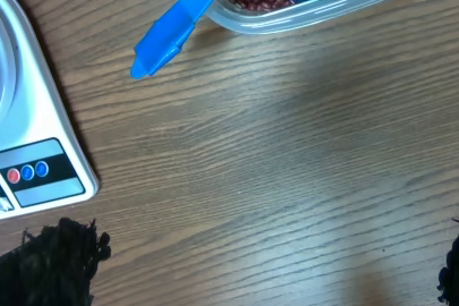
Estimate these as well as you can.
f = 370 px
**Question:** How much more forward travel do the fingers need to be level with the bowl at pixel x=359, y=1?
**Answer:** Roughly 14 centimeters.

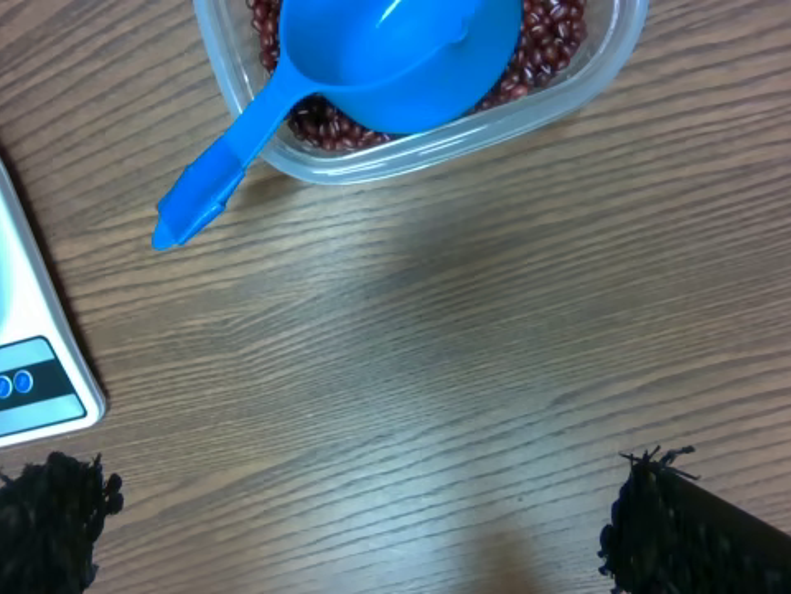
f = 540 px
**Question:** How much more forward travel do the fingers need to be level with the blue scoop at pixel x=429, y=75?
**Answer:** Roughly 12 centimeters.

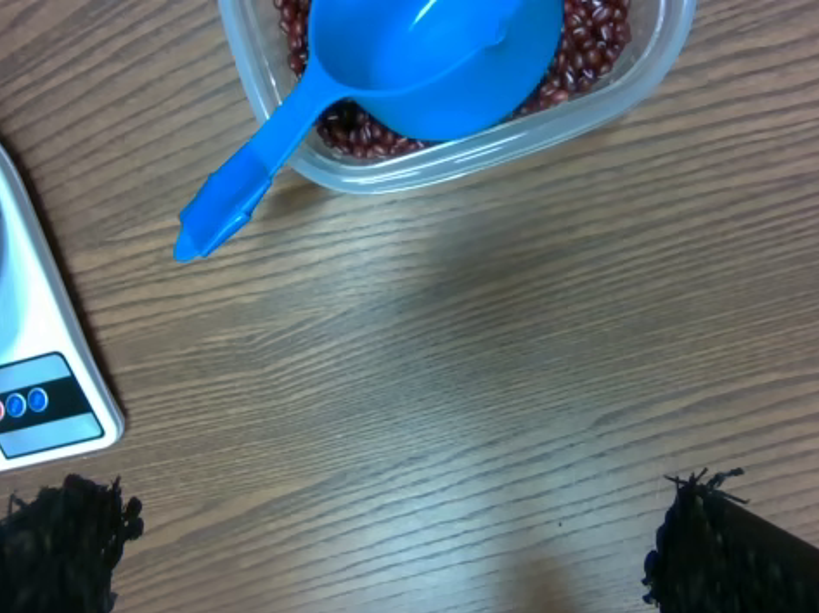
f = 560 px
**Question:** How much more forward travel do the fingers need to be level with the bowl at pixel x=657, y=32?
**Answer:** Roughly 14 centimeters.

